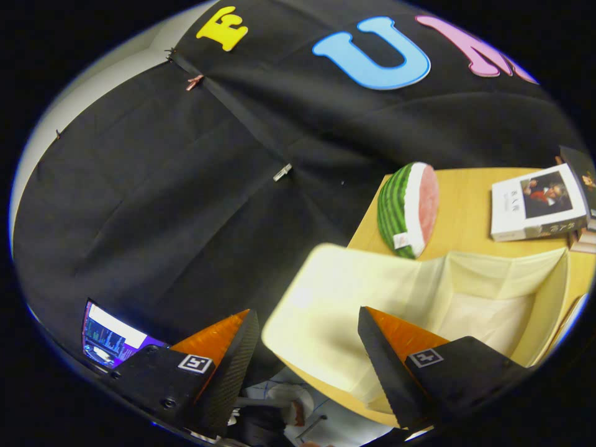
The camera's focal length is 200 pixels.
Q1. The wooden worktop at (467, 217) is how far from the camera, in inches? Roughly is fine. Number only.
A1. 15

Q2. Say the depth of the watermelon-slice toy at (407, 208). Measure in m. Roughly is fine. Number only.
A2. 0.40

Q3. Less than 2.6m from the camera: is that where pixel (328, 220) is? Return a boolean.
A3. true

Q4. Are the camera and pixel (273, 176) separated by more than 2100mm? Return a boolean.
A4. false

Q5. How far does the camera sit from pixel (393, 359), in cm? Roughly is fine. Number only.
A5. 7

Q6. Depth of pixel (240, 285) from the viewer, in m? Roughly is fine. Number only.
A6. 0.85

